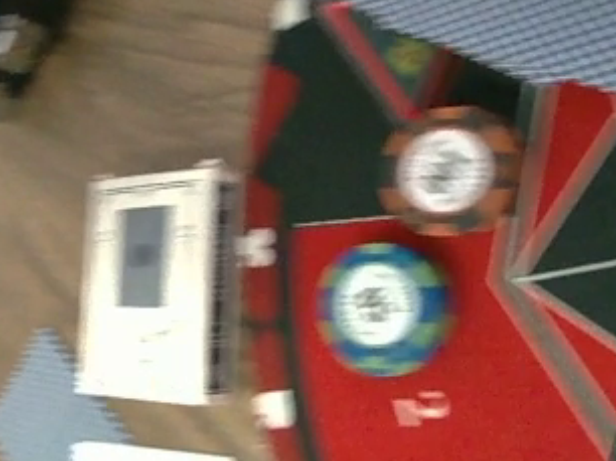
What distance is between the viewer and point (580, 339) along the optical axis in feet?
0.776

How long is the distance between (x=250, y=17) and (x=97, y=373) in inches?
6.26

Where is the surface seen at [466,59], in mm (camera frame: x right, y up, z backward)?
(52, 57, -263)

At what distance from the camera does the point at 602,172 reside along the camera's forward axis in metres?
0.239

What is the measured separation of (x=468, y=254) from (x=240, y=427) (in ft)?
0.357

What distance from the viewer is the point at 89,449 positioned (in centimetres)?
33.6

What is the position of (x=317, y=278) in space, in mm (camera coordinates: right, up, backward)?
(3, -17, -286)

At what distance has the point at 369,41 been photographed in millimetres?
280

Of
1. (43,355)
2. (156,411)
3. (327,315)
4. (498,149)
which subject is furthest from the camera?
(43,355)

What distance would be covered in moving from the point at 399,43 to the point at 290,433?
142 millimetres

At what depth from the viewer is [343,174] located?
286 millimetres

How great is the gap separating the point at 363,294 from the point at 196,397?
0.252 feet

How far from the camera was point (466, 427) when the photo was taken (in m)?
0.251

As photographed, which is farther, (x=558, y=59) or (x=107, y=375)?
(x=107, y=375)

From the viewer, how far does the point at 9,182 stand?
39.4 cm

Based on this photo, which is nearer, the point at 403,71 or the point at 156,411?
the point at 403,71

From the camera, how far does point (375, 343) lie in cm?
25.6

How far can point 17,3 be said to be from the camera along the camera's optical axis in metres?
0.360

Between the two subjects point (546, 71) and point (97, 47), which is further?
point (97, 47)

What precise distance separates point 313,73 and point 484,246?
9.5cm

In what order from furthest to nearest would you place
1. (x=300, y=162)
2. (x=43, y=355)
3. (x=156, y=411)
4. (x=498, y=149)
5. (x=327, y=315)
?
(x=43, y=355) > (x=156, y=411) > (x=300, y=162) > (x=327, y=315) > (x=498, y=149)

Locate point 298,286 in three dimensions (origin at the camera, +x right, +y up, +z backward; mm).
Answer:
(-4, -20, -290)

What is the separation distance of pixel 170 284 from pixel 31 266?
0.365ft
